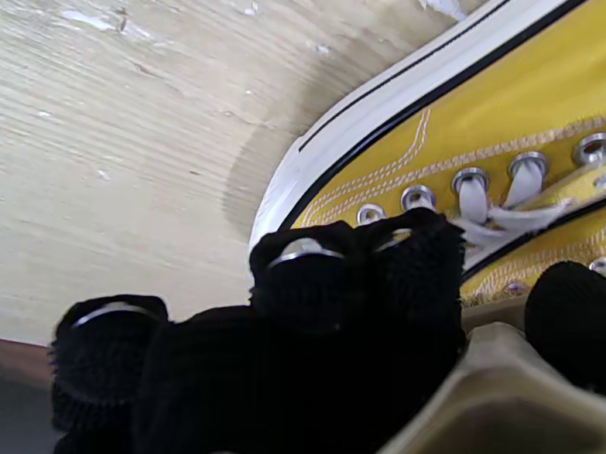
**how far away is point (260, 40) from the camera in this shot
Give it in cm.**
14.7 centimetres

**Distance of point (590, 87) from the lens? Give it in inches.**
4.2 inches

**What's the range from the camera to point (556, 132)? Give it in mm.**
117 millimetres

